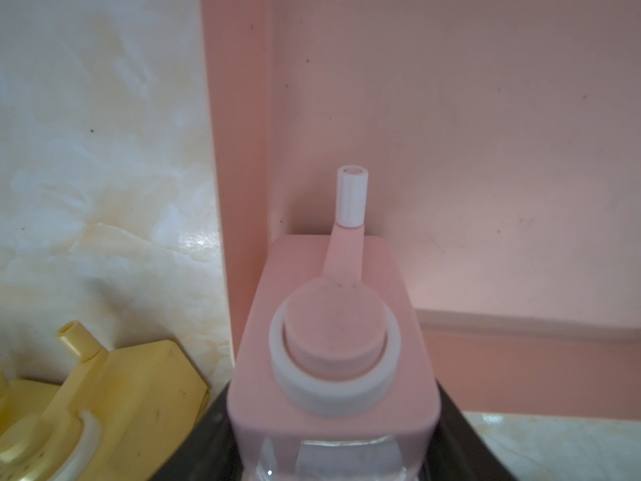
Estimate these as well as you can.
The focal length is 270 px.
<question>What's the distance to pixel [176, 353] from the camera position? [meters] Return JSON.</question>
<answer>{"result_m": 0.174}</answer>
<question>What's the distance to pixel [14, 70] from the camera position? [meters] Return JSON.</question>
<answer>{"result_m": 0.104}</answer>
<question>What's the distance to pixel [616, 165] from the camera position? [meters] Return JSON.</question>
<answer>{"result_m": 0.112}</answer>
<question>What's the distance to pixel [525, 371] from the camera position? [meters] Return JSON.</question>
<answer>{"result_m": 0.155}</answer>
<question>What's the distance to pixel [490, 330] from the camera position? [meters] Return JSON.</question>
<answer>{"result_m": 0.167}</answer>
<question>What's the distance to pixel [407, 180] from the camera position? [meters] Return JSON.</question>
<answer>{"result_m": 0.118}</answer>
